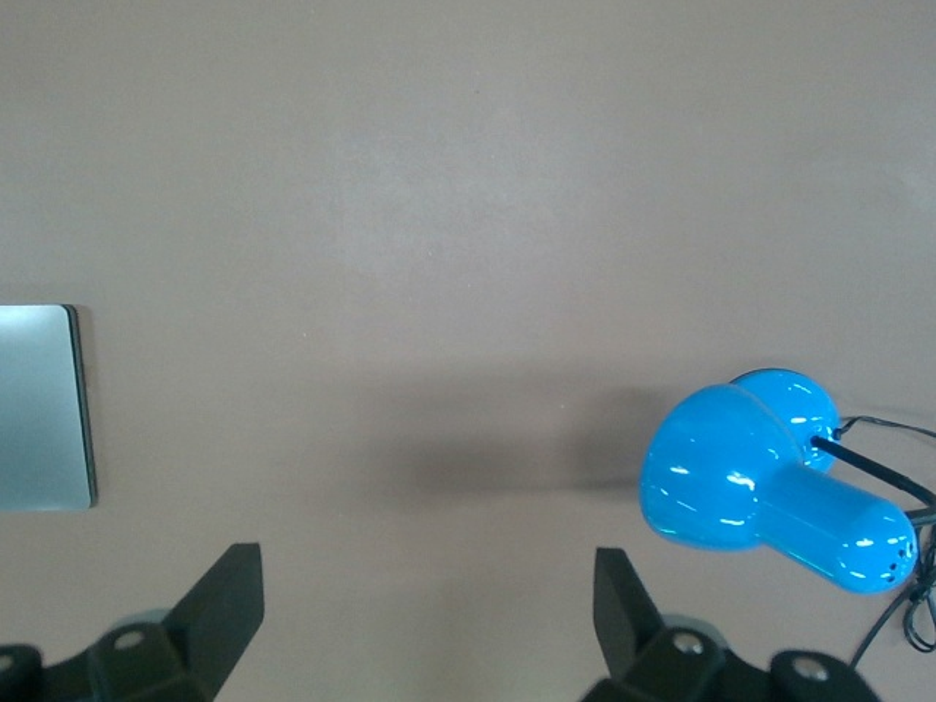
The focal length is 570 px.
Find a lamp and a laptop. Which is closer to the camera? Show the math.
Lamp: at (775, 474), depth ~ 32.8 cm
Laptop: at (41, 407), depth ~ 56.2 cm
Comparison: 32.8 < 56.2
Closer to the camera: lamp
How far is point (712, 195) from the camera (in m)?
0.55
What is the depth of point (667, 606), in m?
0.61
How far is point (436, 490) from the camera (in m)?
0.59
